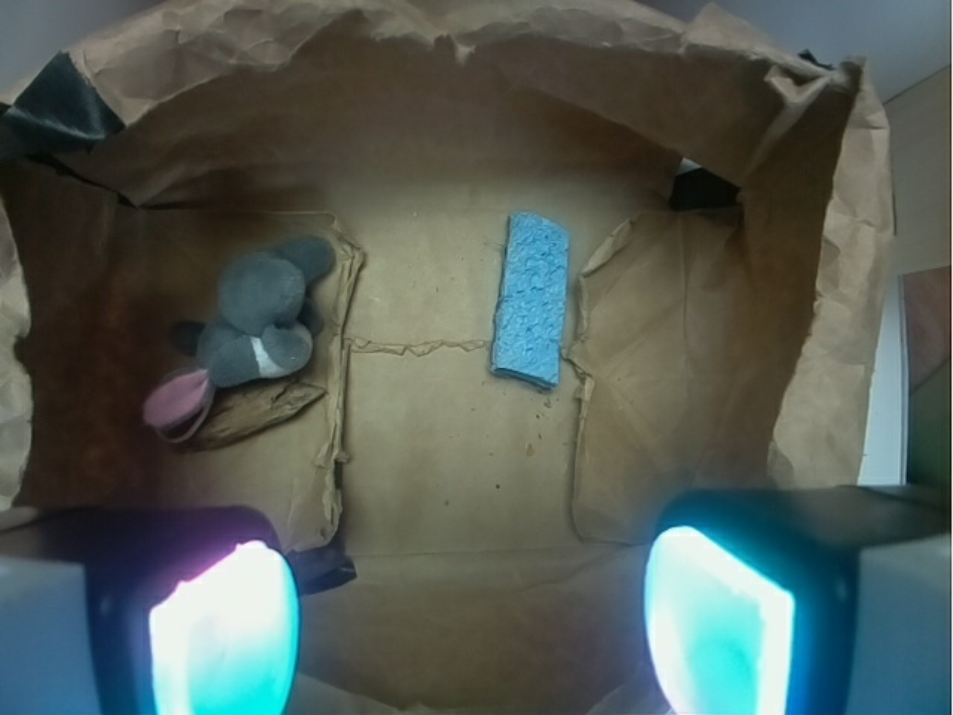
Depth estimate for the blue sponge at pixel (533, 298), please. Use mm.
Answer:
189
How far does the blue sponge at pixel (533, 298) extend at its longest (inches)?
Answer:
2.5
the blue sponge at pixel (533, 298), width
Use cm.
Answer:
2.7
